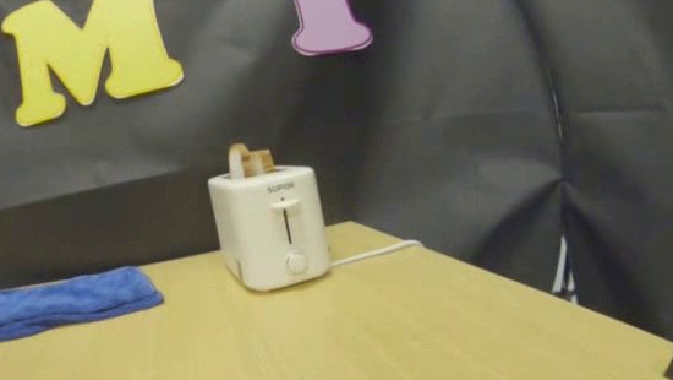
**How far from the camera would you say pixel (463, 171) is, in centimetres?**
78.7

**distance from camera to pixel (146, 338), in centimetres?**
38.8

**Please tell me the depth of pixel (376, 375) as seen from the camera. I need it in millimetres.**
295

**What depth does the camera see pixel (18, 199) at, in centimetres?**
62.7

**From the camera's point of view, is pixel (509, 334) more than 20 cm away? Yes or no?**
Yes

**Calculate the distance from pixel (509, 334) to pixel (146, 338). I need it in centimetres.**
38.8

